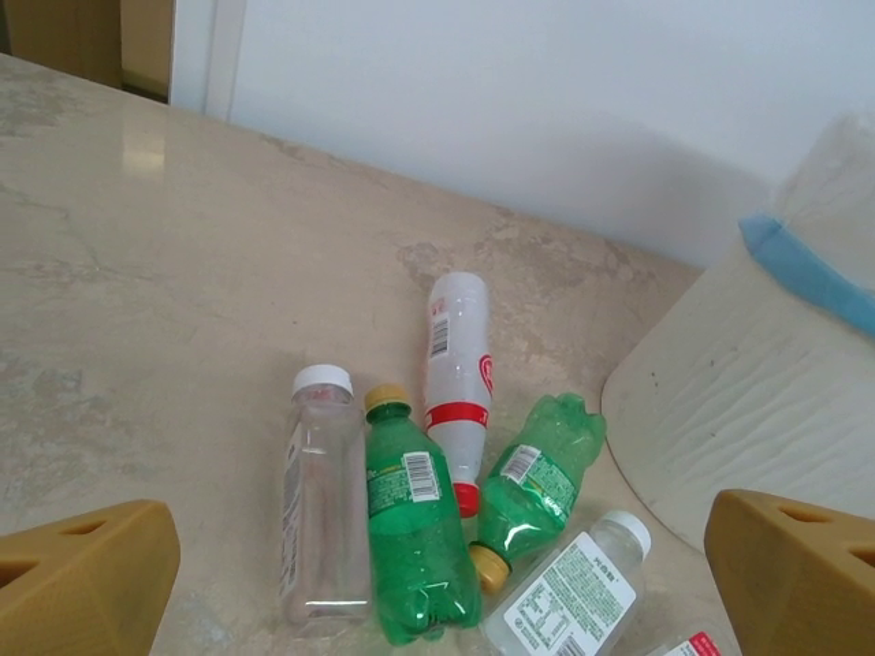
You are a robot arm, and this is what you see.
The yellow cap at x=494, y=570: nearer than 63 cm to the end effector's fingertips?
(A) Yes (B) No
(A)
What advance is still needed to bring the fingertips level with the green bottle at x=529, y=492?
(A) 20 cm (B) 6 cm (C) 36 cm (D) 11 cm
(A)
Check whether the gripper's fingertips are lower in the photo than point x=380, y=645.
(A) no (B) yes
(A)
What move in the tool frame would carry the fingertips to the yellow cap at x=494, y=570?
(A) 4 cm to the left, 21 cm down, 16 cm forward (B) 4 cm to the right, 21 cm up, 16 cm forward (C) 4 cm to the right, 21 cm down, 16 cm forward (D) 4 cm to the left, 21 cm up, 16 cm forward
(C)
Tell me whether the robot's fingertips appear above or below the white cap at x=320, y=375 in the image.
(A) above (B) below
(B)
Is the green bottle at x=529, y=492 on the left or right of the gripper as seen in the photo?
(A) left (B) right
(B)
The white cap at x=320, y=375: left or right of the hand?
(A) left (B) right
(A)
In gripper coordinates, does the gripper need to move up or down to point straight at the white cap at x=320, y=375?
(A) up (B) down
(B)
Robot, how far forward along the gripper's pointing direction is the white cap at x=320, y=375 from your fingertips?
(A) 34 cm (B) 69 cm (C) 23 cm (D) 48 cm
(C)
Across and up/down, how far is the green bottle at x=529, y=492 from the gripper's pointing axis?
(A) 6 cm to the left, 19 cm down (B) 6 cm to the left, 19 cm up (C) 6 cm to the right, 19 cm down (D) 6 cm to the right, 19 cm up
(C)
